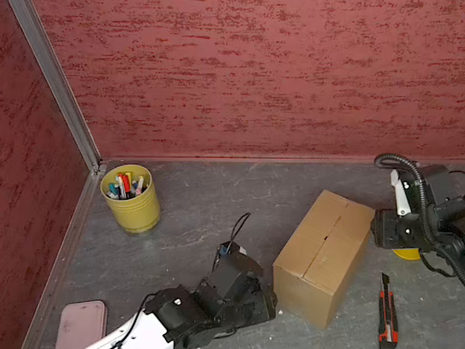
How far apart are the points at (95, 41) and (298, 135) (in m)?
0.564
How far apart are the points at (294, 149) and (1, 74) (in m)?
0.732
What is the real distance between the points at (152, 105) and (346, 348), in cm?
77.2
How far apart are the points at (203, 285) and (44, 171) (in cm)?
65.1
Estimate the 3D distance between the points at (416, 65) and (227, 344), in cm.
78.2
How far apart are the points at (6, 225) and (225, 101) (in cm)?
57.6
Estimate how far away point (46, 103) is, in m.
1.026
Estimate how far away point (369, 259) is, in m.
1.029
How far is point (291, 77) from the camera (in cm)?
104.2
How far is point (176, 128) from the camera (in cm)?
117.1
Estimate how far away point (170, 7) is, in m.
0.906
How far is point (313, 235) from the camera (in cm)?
87.8
